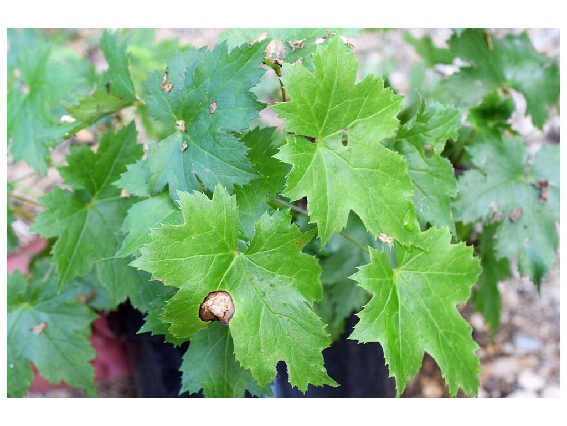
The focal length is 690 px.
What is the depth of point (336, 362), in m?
0.428
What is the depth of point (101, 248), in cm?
37.9
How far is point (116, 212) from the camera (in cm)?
38.3
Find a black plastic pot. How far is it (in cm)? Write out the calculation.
Location: (167, 362)
Edge pixels: (128, 353), (392, 378)
Size in the image = √((392 - 128)² + (378 - 353)²) = 265 px
Real size ≈ 17.0 cm
Distance from the camera = focal length · real size / size in the image = 690 · 17.0 / 265 = 44.3 cm
